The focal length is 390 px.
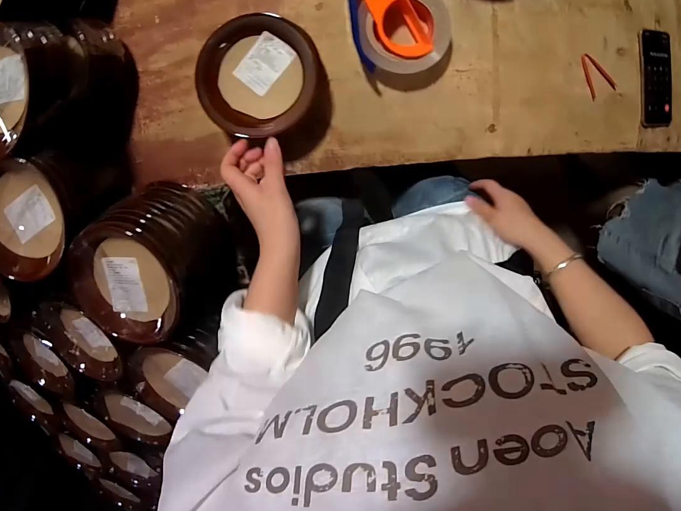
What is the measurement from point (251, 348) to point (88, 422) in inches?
18.62

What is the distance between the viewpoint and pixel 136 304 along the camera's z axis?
0.411m

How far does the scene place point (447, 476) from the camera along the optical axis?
6.56 inches

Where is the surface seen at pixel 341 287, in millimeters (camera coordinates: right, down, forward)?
(1, 34, 406)

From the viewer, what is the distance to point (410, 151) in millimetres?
507

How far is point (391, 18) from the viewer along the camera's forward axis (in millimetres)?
419

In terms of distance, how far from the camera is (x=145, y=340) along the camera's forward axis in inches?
15.07

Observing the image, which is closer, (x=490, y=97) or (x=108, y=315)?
(x=108, y=315)

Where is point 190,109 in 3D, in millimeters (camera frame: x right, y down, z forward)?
(-213, -198, 485)

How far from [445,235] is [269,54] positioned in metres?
0.297

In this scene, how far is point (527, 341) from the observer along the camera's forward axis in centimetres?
21.6

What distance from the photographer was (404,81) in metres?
0.461

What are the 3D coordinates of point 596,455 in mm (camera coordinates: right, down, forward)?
(128, 108, 148)

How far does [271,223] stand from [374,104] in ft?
0.742

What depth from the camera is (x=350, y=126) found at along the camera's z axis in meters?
0.493

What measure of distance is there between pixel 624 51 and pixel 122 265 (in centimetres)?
76.3

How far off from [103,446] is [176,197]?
49.8 cm

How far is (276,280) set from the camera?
1.237 ft

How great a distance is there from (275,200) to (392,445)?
0.833ft
